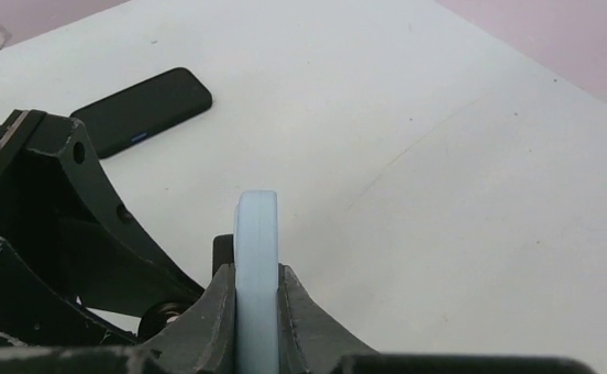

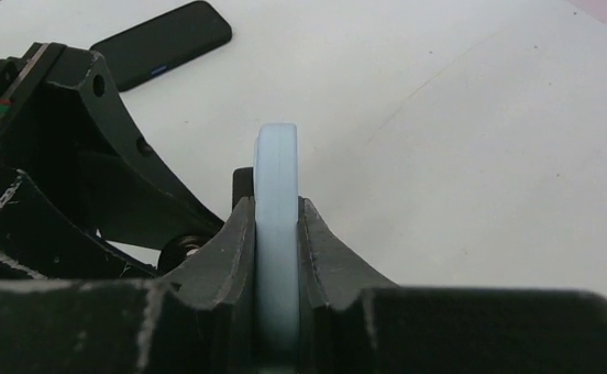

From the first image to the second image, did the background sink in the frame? no
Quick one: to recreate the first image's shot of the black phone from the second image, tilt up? yes
